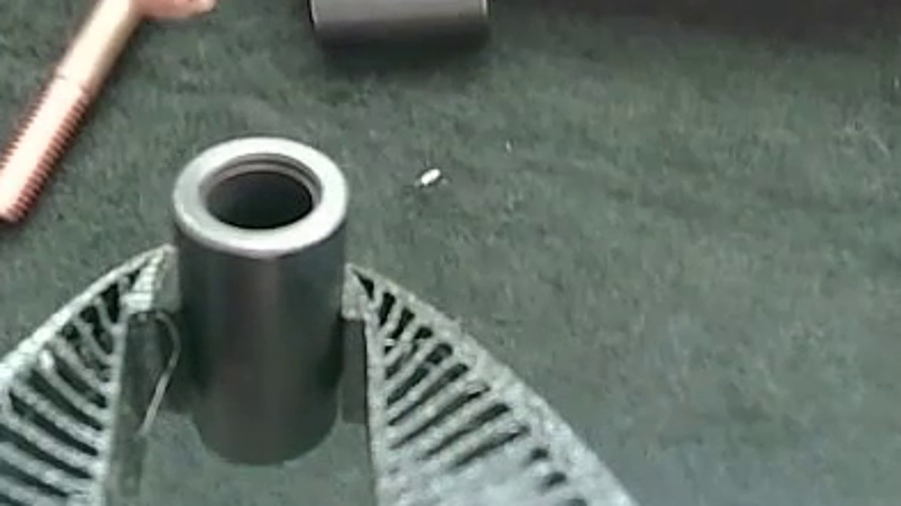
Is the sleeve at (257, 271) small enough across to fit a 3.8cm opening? Yes.
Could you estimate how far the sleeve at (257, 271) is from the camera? The depth at the sleeve at (257, 271) is 10.8cm.
